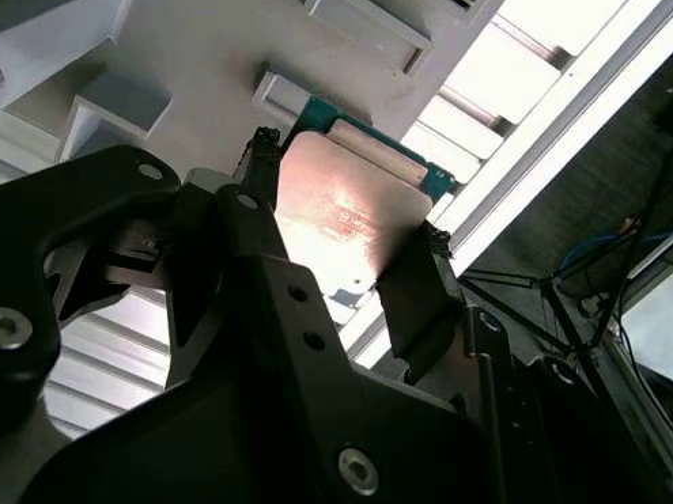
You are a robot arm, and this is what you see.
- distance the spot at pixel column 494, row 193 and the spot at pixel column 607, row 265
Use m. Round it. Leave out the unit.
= 1.11
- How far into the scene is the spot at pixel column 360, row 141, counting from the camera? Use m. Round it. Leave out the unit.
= 0.13
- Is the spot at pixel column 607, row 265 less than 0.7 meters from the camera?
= No
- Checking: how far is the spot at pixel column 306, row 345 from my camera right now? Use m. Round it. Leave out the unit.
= 0.08
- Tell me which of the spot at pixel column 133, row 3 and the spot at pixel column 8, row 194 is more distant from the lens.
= spot at pixel column 133, row 3
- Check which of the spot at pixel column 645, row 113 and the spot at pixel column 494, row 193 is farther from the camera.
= spot at pixel column 645, row 113
